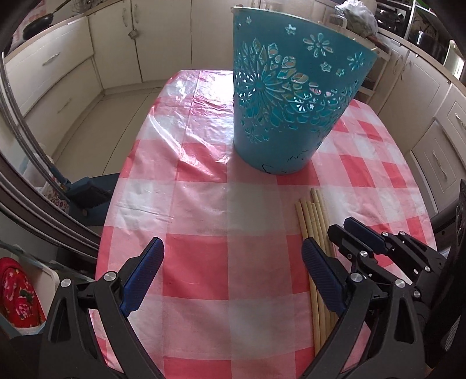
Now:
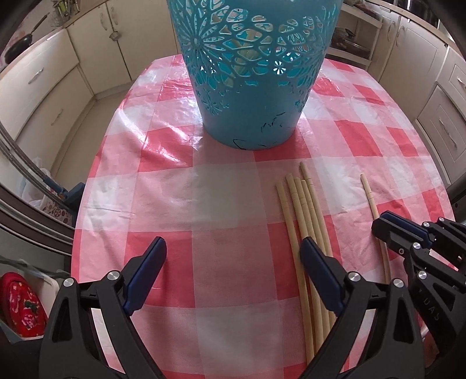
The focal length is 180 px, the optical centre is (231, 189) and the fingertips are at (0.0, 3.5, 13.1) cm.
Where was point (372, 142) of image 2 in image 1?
[367, 175]
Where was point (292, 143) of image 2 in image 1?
[306, 172]
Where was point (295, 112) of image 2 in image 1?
[314, 149]
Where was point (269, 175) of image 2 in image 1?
[288, 196]
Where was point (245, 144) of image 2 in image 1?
[271, 169]
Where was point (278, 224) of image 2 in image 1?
[294, 235]
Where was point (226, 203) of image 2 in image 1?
[255, 216]
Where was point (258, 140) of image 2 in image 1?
[282, 168]
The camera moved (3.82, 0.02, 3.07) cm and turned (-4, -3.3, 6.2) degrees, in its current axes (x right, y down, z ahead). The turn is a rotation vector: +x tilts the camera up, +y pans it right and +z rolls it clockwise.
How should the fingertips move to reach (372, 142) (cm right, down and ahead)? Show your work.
Match in image 1: (367, 175)
Lens distortion: too large to triangulate
Depth by eye: about 16.7 cm
Right of the camera: about 17.4 cm
Down from the camera: about -5.8 cm
Offset = (right, down, depth) - fingertips = (17.4, -5.8, 16.7) - (0.0, 3.5, 13.1) = (17.4, -9.3, 3.6) cm
Between the fingers? no
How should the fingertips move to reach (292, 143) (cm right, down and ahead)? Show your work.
Match in image 1: (306, 172)
Lens distortion: too large to triangulate
Depth by eye: about 16.5 cm
Right of the camera: about 5.9 cm
Down from the camera: about -4.5 cm
Offset = (right, down, depth) - fingertips = (5.9, -4.5, 16.5) - (0.0, 3.5, 13.1) = (5.9, -8.0, 3.4) cm
Between the fingers? no
